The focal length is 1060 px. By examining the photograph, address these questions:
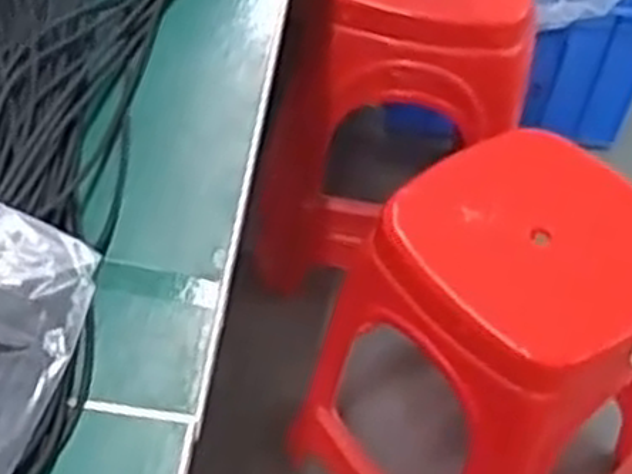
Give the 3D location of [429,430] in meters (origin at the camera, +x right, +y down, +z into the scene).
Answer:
(0.160, 0.273, 1.498)

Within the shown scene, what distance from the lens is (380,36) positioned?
4.201ft

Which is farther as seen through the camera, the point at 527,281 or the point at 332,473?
the point at 332,473

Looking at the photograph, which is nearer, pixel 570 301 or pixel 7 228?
pixel 7 228

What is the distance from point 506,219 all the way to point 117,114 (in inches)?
20.36

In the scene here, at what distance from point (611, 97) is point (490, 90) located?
1.645 feet

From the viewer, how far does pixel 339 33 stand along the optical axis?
1287 millimetres

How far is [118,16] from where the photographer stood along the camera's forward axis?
0.731 metres

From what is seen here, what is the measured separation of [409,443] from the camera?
59.46 inches

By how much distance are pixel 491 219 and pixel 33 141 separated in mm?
581

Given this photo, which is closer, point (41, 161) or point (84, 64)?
point (41, 161)

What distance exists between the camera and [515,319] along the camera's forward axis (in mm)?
1026

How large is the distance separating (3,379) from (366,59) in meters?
0.871

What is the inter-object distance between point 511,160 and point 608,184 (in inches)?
3.97

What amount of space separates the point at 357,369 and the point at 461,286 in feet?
1.483

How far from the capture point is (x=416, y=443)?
1510mm

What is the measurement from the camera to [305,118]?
52.59 inches

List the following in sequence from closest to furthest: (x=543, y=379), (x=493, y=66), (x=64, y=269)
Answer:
1. (x=64, y=269)
2. (x=543, y=379)
3. (x=493, y=66)

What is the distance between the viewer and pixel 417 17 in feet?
4.154

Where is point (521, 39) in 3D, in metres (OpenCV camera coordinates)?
(0.246, -0.236, 1.265)

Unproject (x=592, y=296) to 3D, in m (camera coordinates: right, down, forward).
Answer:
(0.269, 0.058, 1.032)

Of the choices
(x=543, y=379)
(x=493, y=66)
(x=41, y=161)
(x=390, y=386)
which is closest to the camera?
(x=41, y=161)

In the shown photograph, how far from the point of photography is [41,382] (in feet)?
1.656
